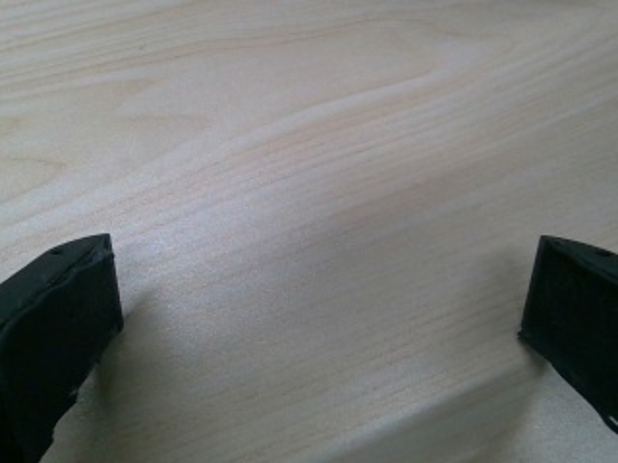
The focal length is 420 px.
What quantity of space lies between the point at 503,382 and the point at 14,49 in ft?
0.582

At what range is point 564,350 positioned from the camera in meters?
0.083

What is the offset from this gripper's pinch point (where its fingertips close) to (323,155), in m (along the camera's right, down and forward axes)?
(0.001, -0.030, 0.010)

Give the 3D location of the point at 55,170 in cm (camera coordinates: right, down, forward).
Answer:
(-7.3, -1.8, 11.6)

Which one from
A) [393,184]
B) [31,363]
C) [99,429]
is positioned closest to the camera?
[31,363]

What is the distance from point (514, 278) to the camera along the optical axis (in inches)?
4.40

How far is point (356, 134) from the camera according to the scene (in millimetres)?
127

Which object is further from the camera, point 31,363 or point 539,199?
point 539,199

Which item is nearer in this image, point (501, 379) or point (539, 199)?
point (501, 379)

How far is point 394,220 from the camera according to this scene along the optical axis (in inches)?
4.58

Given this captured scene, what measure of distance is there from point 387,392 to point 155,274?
64mm

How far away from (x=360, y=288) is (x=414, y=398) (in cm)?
2.8

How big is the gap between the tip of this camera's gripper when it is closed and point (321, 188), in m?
0.020

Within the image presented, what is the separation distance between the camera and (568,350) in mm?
82

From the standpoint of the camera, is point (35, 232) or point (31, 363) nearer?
point (31, 363)

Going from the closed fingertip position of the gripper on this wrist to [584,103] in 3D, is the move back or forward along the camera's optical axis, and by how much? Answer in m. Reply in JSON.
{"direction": "forward", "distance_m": 0.023}

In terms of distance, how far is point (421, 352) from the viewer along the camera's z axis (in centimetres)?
10.3

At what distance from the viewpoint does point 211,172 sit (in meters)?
0.119

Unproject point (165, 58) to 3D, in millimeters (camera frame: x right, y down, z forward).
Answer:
(-48, -57, 136)

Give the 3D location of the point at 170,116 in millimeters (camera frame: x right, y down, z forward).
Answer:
(-42, -35, 126)

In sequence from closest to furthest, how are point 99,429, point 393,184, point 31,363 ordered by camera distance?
point 31,363 → point 99,429 → point 393,184

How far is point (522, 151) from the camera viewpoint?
0.128 meters

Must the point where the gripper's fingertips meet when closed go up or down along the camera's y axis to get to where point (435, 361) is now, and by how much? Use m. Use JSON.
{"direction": "down", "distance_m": 0.024}

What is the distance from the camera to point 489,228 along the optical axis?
0.117m

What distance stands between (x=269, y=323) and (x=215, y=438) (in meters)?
0.028

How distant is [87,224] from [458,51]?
0.425ft

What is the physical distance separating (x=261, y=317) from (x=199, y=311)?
1.5cm
